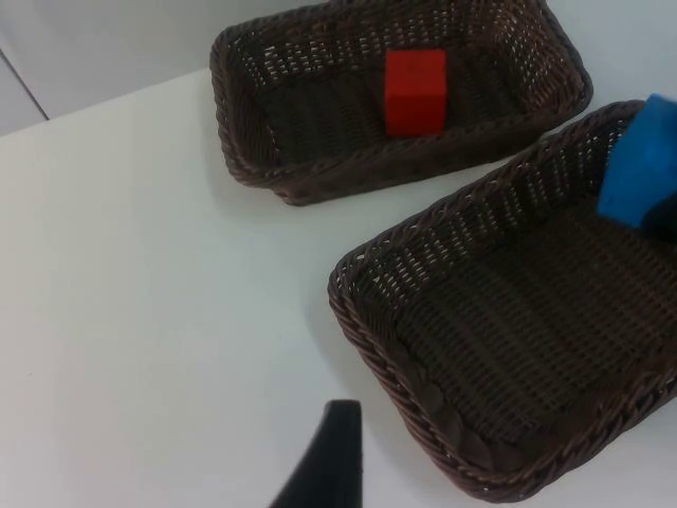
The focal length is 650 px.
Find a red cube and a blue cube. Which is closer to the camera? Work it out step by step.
Red cube: pixel (414, 91), depth ≈ 52.3 cm
Blue cube: pixel (639, 177), depth ≈ 34.5 cm
Compare the depths: 34.5 < 52.3
Closer to the camera: blue cube
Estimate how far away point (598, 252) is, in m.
0.493
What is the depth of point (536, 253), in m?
0.497
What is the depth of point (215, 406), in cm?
47.3
